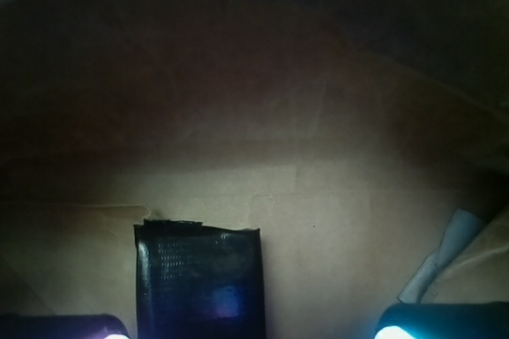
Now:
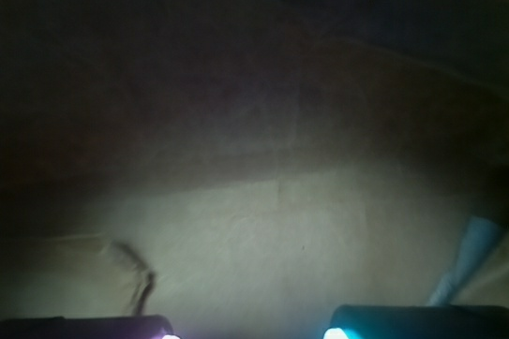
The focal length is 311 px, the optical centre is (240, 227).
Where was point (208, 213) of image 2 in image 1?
[232, 190]
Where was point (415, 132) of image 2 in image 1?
[418, 133]
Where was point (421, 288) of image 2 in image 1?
[410, 267]
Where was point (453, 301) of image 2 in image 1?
[437, 278]
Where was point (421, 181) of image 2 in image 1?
[418, 175]
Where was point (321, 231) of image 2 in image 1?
[330, 213]
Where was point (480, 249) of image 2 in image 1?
[461, 237]
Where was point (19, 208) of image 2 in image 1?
[52, 174]
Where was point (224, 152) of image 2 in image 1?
[251, 136]
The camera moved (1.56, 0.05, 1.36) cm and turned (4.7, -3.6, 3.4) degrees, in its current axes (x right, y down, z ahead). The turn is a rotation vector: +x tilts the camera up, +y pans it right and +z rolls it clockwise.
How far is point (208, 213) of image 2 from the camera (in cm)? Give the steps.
Match in image 1: (232, 190)
Lens distortion: small
With the camera's turn undone = (232, 190) rotated by (-4.7, 3.6, -3.4) degrees = (250, 216)
Parallax in x = 250 - 208 = 42 px
Pixels from centre = 250 - 240 = 10 px
Depth = (focal length * move right - pixels from centre * move ahead) / parallax = (311 * 1.56 - 10 * 1.36) / 42 = (485.16 - 13.6) / 42 = 471.56 / 42 = 11.2 cm
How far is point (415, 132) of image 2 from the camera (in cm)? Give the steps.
Match in image 1: (418, 133)
Lens distortion: too large to triangulate
Depth by eye ~ 10.1 cm
